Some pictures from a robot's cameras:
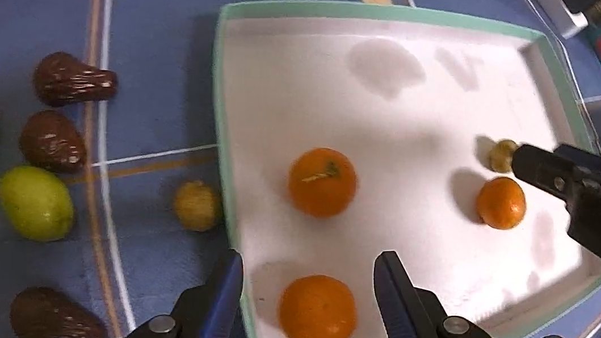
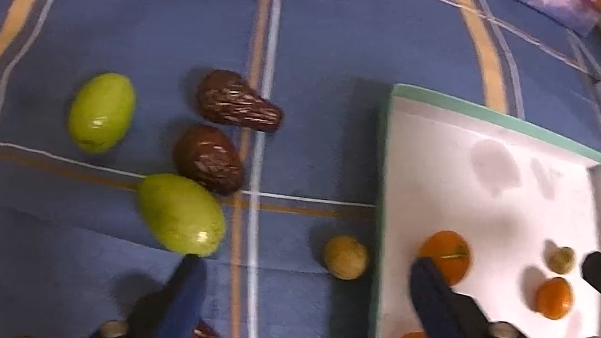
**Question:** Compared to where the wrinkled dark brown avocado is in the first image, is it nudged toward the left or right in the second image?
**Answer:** right

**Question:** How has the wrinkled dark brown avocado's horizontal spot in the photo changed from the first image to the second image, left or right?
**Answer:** right

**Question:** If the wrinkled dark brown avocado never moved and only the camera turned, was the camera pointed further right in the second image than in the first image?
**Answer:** no

